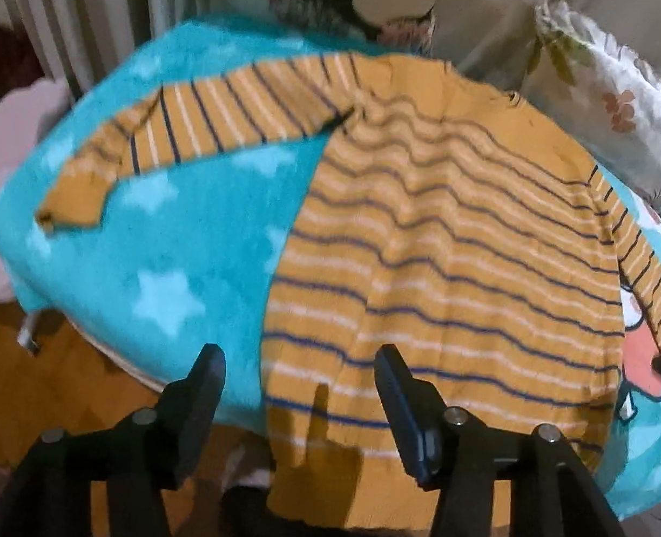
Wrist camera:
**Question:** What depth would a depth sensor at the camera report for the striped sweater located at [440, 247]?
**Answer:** From the viewpoint of this photo, the striped sweater located at [440, 247] is 25.8 centimeters away.

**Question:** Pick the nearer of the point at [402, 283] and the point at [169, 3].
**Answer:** Between the point at [402, 283] and the point at [169, 3], the one more in the foreground is the point at [402, 283].

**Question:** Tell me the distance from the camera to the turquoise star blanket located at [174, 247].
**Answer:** Looking through the camera, the turquoise star blanket located at [174, 247] is about 24.3 centimeters away.

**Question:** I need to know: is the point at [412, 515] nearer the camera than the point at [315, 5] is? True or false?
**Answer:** true

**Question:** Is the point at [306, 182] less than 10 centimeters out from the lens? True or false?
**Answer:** false

